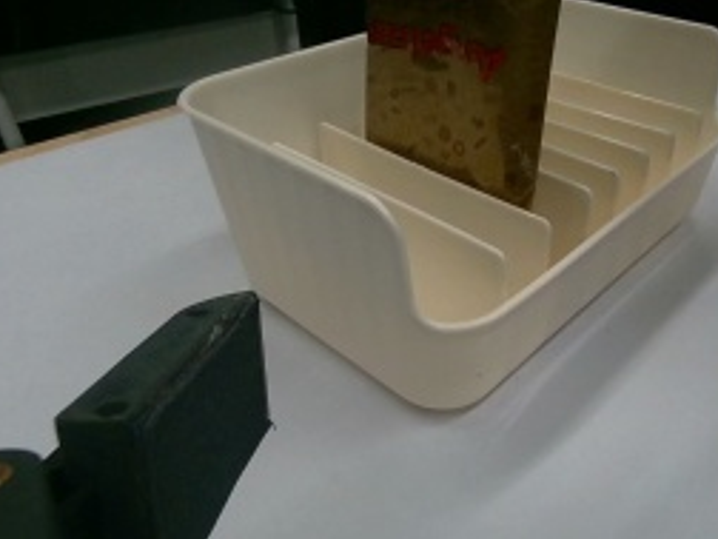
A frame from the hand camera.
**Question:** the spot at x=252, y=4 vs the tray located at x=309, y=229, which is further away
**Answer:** spot at x=252, y=4

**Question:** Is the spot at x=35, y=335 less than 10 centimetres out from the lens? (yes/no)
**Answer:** No

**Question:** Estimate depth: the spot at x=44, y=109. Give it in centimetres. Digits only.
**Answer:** 161.0

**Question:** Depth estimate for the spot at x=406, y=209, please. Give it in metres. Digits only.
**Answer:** 0.229

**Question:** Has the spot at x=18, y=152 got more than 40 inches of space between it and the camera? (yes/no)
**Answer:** No

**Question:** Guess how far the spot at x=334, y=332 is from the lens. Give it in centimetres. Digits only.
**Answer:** 24.5

